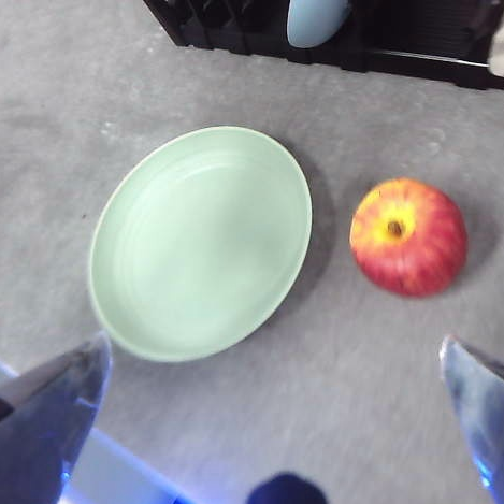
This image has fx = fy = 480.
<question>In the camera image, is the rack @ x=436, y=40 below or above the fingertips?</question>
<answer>Above.</answer>
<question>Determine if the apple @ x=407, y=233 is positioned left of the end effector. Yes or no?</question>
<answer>No.</answer>
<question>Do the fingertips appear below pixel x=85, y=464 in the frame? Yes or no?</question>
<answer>No.</answer>
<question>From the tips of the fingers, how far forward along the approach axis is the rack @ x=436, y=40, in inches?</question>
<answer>12.3 in.</answer>
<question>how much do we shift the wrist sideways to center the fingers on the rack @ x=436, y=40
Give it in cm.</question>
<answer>12.8 cm to the right.</answer>
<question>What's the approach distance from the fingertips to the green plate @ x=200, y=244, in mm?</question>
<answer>272 mm.</answer>
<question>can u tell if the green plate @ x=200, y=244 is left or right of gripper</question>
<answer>Left.</answer>
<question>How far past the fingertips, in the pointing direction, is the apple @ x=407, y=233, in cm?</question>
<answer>15.5 cm.</answer>
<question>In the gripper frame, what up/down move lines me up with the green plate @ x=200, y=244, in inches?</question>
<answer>2.6 in down.</answer>
